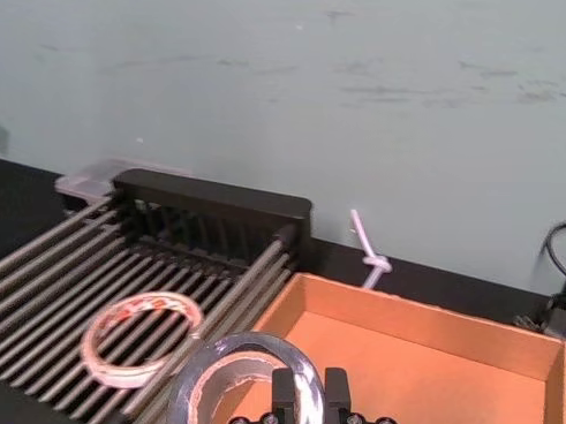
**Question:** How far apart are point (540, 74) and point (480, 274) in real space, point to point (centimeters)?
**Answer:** Approximately 18.1 centimeters.

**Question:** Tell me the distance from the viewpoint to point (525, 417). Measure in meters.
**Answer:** Approximately 0.278 meters.

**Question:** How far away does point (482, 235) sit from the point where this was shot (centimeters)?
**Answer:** Approximately 39.4 centimeters.

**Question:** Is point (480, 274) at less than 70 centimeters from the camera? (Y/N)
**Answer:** Y.

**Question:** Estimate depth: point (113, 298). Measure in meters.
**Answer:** Approximately 0.407 meters.

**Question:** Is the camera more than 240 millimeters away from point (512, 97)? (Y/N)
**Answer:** Y.

